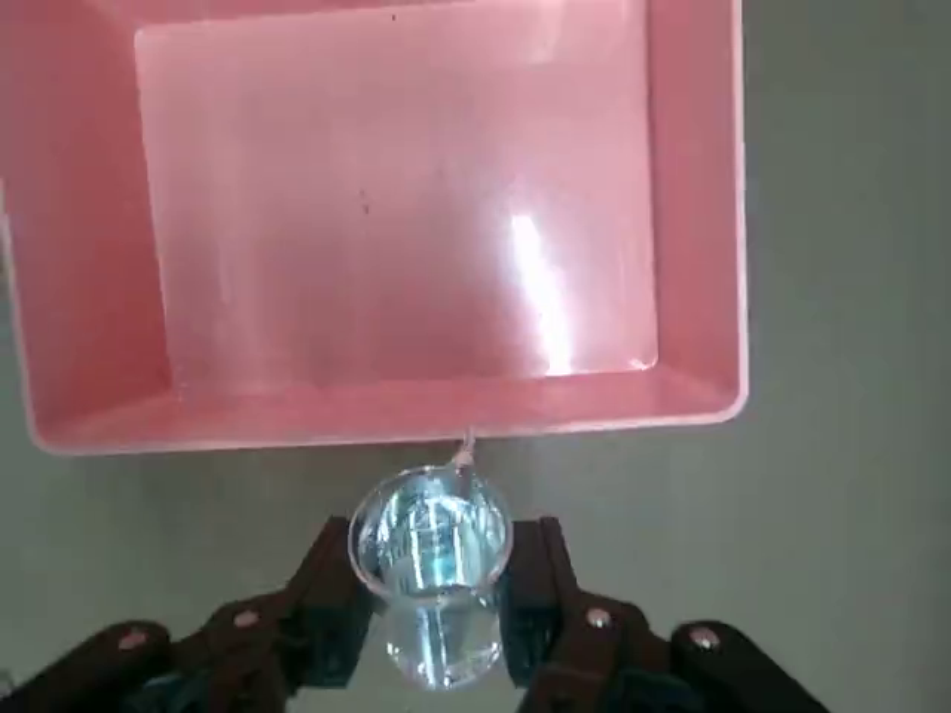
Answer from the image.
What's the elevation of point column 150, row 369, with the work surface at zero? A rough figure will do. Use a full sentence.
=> Point column 150, row 369 is 21 millimetres above the work surface.
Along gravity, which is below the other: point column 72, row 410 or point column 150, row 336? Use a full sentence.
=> Of point column 72, row 410 and point column 150, row 336, point column 150, row 336 is lower.
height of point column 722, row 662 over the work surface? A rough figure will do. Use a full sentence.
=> Measured up from the work surface, point column 722, row 662 is at 267 millimetres.
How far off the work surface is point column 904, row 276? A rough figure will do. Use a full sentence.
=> Measured up from the work surface, point column 904, row 276 is at 0 millimetres.
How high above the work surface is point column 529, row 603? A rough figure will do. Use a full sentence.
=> Relative to the work surface, the height of point column 529, row 603 is 248 millimetres.
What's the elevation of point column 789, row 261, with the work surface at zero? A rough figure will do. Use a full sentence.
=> Measured up from the work surface, point column 789, row 261 is at 0 millimetres.
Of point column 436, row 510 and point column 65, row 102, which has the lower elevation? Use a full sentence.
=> The one that's lower is point column 65, row 102.
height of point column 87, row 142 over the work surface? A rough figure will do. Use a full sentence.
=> Relative to the work surface, the height of point column 87, row 142 is 49 millimetres.
